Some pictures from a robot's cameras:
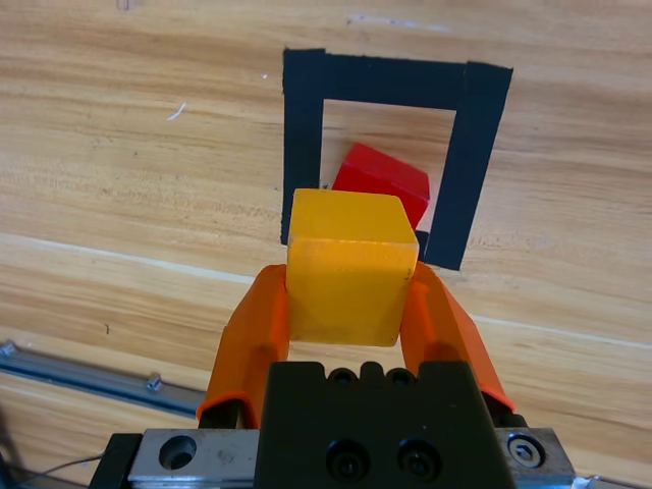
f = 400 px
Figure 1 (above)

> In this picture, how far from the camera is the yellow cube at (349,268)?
12.1 centimeters.
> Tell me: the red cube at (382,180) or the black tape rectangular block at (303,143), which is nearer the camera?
The red cube.
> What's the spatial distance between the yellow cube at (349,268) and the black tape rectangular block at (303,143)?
10.4 centimeters.
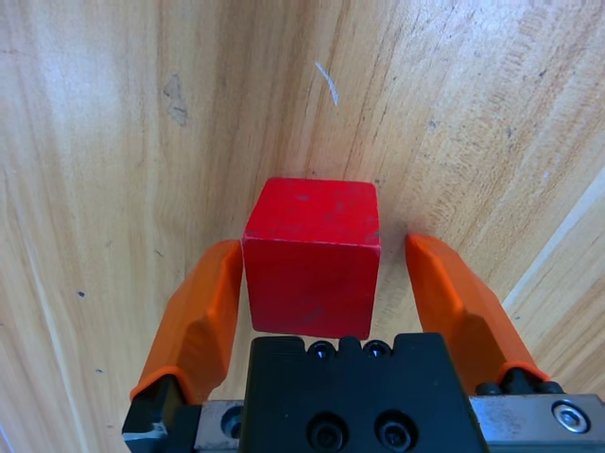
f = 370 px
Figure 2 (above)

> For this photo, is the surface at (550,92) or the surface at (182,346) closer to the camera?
The surface at (182,346).
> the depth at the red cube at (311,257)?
10.4 centimeters.
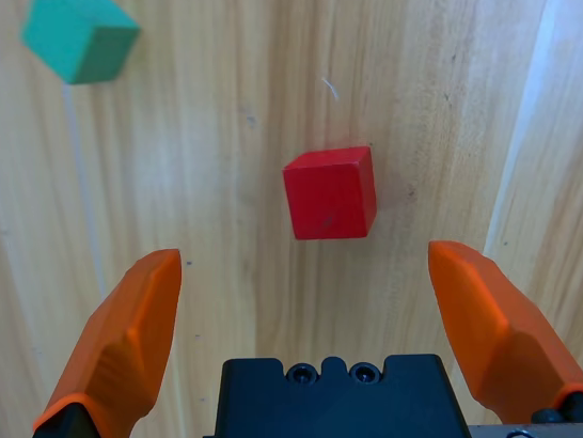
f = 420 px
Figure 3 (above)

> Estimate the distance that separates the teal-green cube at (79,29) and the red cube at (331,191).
16.1 centimeters.
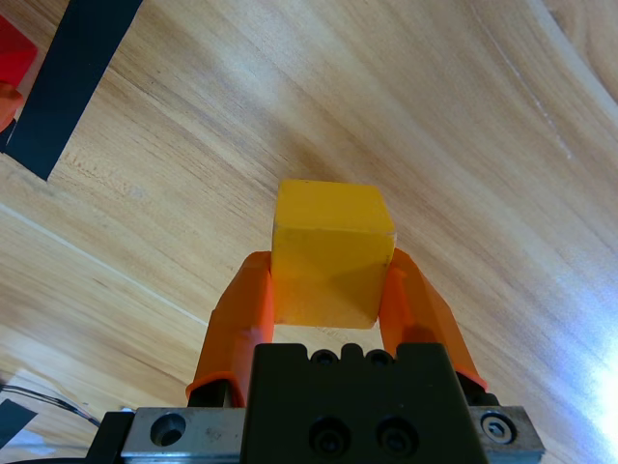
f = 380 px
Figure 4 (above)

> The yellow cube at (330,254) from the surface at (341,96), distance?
6.9 centimeters.
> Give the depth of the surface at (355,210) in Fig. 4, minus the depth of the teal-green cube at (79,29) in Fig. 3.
-9.8 centimeters.
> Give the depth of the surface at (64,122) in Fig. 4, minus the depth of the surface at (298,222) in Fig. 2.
5.1 centimeters.
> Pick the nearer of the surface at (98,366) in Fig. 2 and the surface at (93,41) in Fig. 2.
The surface at (93,41) in Fig. 2.
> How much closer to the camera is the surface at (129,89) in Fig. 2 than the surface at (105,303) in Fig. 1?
16.2 centimeters.
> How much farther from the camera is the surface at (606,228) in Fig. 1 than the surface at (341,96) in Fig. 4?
4.2 centimeters.
